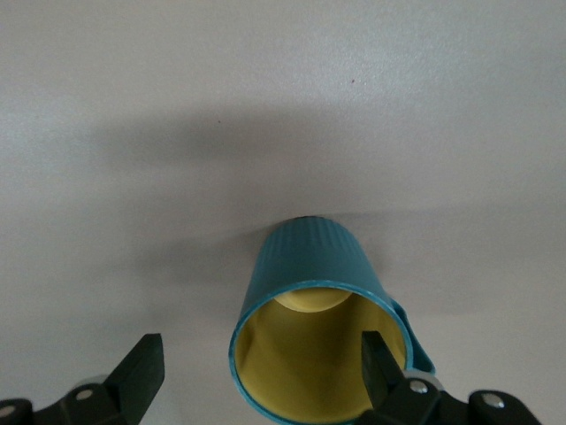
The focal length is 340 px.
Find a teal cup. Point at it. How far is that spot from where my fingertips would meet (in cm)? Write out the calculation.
Where the fingertips would meet: pixel (262, 338), depth ≈ 16.4 cm
Teal cup: pixel (315, 294), depth ≈ 24.6 cm
Ahead = object depth - fingertip depth = 24.6 - 16.4 = 8.2 cm
Right of the fingertips ≈ 3.2 cm
Down from the fingertips ≈ -0.2 cm
Straight-line distance = √(ahead² + right² + down²) = √(8.2² + 3.2² + (-0.2)²) = 8.8 cm
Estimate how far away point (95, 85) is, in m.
0.210
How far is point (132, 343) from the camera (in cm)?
26.9
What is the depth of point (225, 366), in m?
0.272
